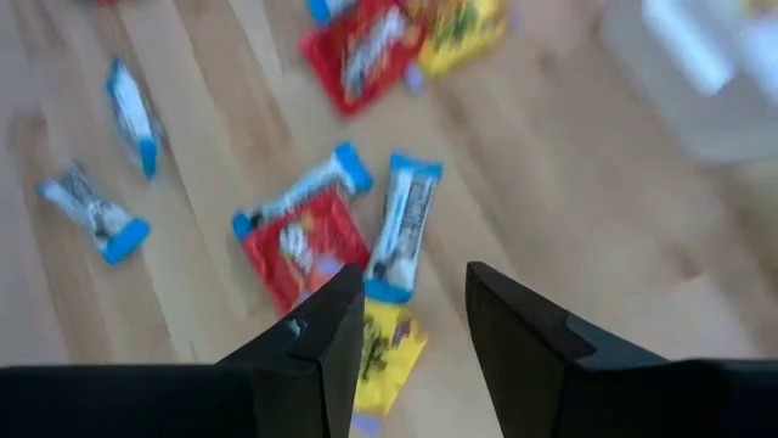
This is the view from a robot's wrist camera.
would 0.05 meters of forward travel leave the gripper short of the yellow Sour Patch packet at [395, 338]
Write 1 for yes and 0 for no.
1
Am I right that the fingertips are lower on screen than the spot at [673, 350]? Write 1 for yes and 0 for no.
0.
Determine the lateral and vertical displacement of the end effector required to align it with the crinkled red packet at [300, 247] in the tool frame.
Shift 0.063 meters left and 0.047 meters down.
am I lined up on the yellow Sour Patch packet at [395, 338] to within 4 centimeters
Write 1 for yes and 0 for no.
0
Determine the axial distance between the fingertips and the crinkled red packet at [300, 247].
The crinkled red packet at [300, 247]: 0.125 meters.
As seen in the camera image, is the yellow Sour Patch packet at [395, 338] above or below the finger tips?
In the camera image, the yellow Sour Patch packet at [395, 338] is below the finger tips.
